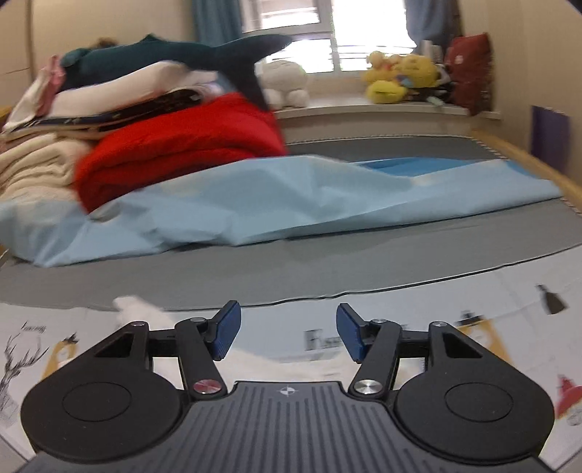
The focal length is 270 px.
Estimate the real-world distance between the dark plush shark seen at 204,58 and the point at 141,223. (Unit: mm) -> 486 mm
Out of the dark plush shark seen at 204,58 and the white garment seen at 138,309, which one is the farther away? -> The dark plush shark
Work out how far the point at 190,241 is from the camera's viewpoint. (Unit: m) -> 0.519 m
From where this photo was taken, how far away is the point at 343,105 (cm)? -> 93.9 cm
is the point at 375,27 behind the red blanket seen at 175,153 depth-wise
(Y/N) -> Y
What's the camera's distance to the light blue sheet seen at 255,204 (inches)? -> 20.3 in
